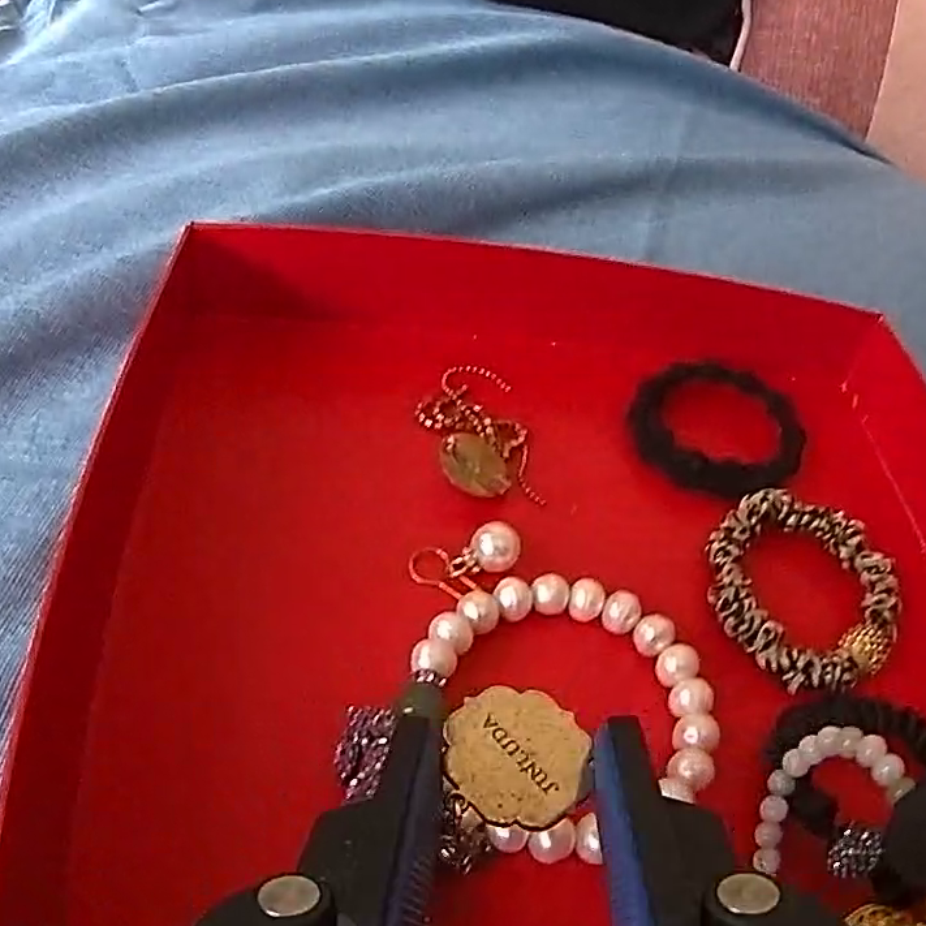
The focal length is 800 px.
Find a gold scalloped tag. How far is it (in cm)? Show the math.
Location: (515, 749)
Edge pixels: (506, 824), (523, 691)
Size in the image = sqrt((523 - 506)**2 + (824 - 691)**2) = 134 px
Physical size ~ 2.3 cm
Depth = focal length * physical size / size in the image = 800 * 2.3 / 134 = 13.7 cm
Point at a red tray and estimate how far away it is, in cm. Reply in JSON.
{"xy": [262, 485], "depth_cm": 19.5}
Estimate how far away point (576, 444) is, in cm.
22.7
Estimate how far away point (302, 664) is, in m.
0.17
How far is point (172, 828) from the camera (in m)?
0.14
